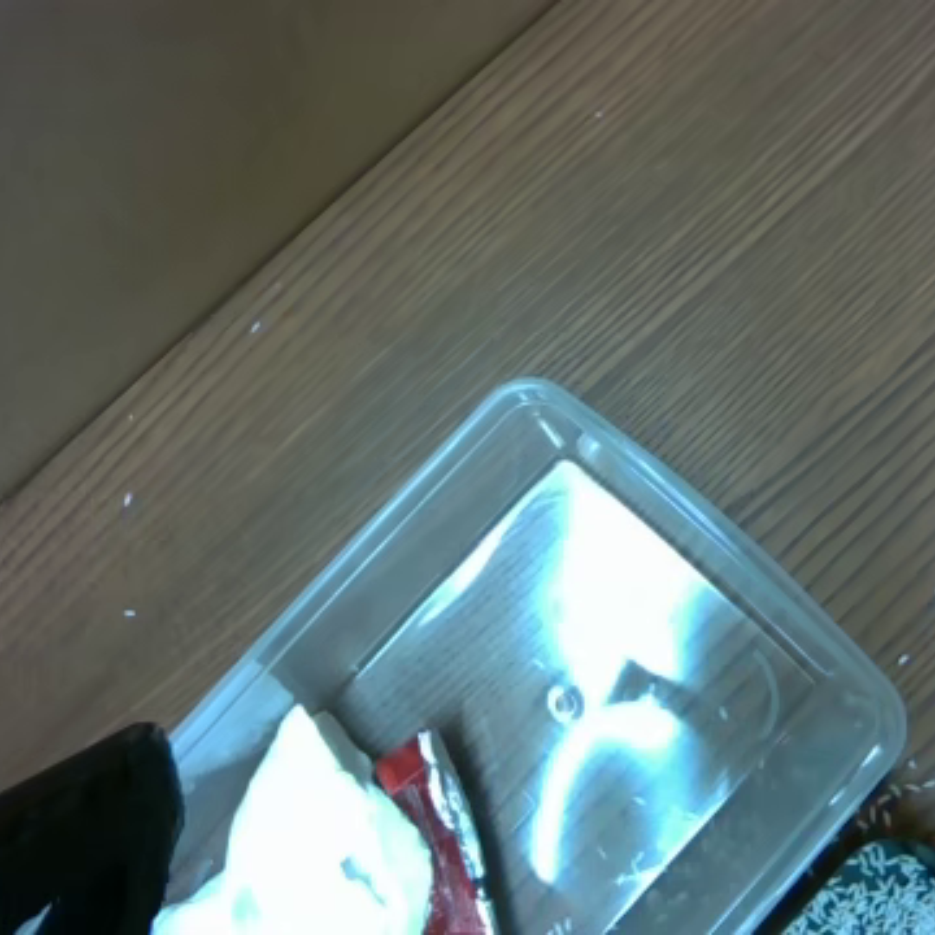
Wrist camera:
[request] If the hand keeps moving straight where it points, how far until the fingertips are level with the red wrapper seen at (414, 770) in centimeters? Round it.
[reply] 20 centimeters along the approach axis.
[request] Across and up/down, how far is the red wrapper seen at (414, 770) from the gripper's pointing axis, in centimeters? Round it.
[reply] Go 7 centimeters to the left and 20 centimeters down.
